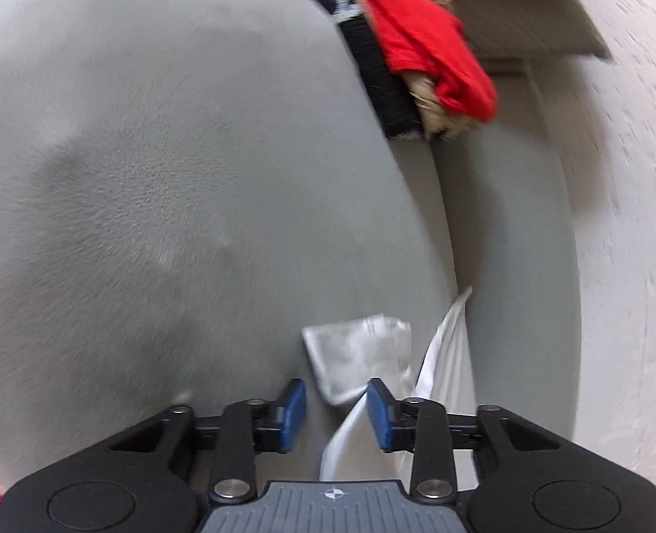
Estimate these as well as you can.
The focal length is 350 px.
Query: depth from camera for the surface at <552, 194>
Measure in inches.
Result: 21.1
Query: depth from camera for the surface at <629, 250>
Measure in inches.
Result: 21.2
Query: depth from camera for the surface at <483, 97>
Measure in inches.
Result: 12.6
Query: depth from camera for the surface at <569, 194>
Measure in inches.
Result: 23.5
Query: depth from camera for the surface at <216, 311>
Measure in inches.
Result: 5.1
